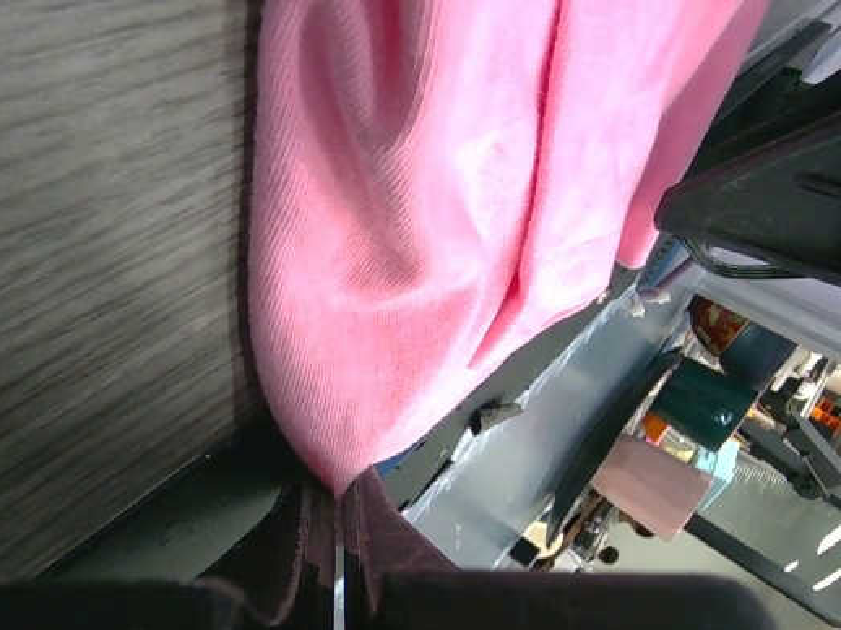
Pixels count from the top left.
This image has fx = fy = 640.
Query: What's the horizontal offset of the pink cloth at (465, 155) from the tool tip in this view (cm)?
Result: 2.4 right
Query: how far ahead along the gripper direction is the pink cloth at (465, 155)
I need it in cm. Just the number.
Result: 2.0
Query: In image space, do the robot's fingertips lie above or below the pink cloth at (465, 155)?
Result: below
